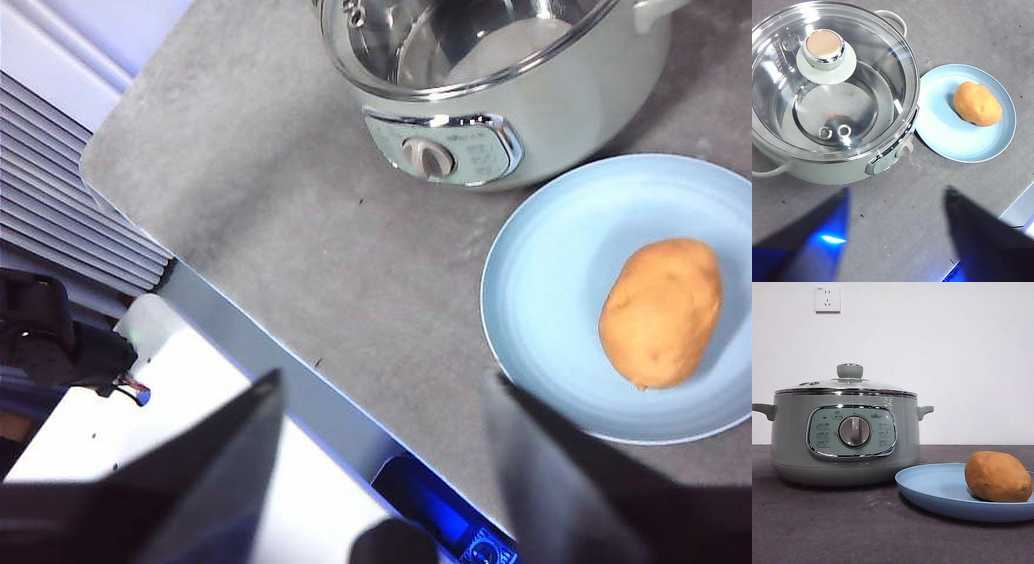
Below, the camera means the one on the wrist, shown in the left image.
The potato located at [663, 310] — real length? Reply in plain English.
Looks like 0.093 metres.
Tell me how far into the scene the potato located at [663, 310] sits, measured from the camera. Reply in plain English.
Looks like 0.305 metres.
